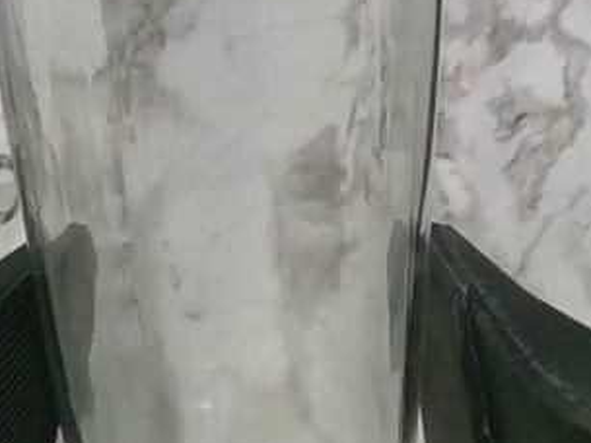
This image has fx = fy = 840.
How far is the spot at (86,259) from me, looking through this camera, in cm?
10.0 cm
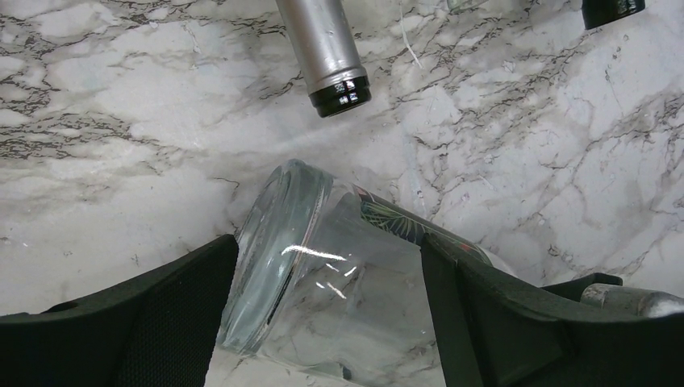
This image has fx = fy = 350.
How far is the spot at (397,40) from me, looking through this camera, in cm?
22.4 cm
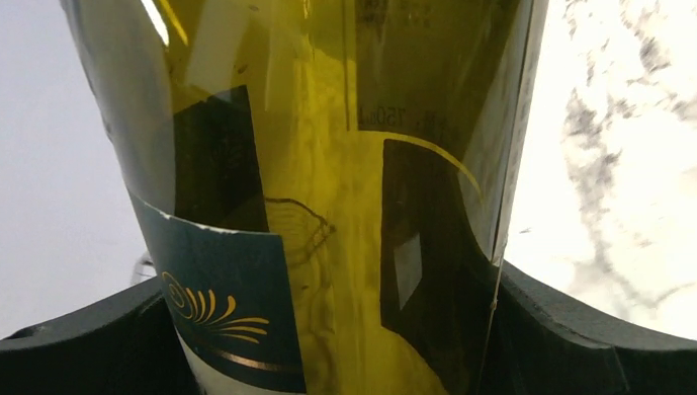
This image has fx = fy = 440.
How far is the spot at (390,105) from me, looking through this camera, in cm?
5.4 cm
